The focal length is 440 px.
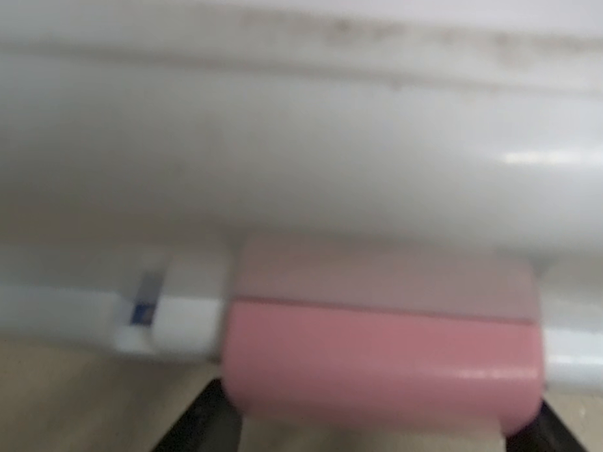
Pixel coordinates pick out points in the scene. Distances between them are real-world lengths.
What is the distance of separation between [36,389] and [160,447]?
96mm

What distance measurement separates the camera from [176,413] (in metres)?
0.153

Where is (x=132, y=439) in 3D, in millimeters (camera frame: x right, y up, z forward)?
(-49, -58, 152)

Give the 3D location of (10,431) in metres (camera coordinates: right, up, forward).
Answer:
(-0.085, -0.056, 0.158)

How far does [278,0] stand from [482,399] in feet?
0.190

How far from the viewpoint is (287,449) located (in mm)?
146

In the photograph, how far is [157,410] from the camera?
15.4cm

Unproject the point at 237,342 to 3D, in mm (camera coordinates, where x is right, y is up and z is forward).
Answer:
(-9, -15, 69)

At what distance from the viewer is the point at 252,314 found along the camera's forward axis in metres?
0.069

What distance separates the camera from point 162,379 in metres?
0.156

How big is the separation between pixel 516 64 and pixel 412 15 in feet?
0.048

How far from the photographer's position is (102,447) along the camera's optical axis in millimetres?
153

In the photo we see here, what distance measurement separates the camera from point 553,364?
0.064 meters

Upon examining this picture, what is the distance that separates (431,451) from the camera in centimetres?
14.0

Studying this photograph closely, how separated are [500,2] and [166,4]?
1.52 inches

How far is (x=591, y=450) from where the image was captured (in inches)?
5.26
